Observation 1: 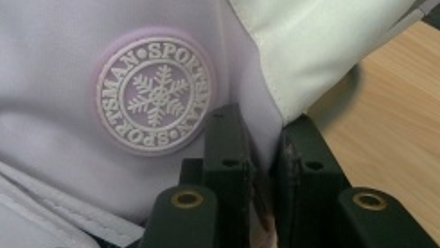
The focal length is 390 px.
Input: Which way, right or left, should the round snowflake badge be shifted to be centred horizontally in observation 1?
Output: right
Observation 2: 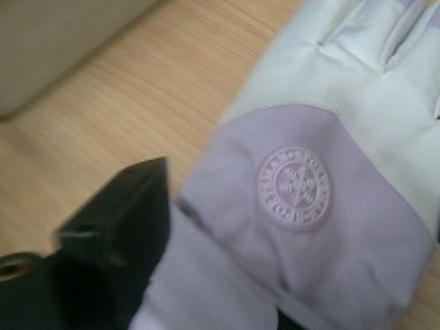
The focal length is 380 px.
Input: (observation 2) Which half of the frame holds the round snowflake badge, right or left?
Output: right
